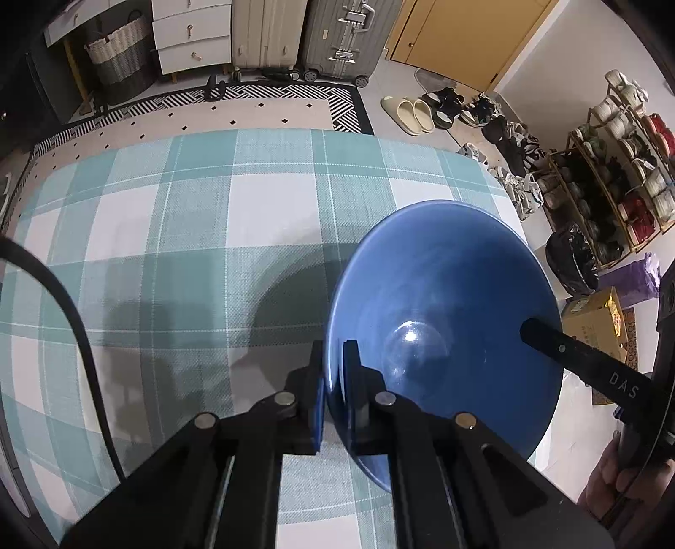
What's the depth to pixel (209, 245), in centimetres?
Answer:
Roughly 18.8 centimetres
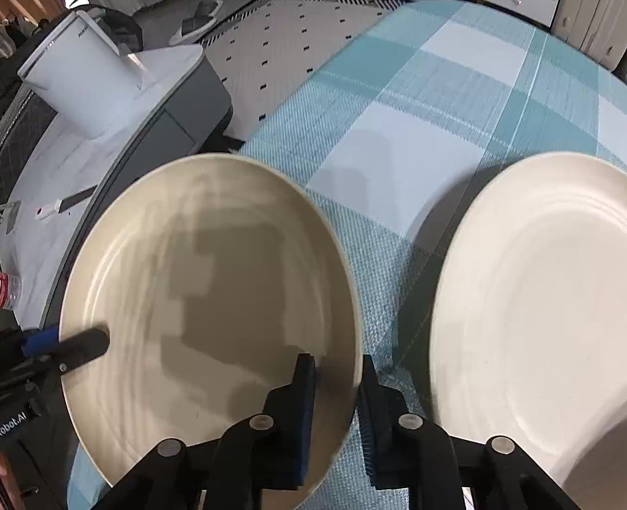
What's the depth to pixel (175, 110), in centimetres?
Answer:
Roughly 40.9 centimetres
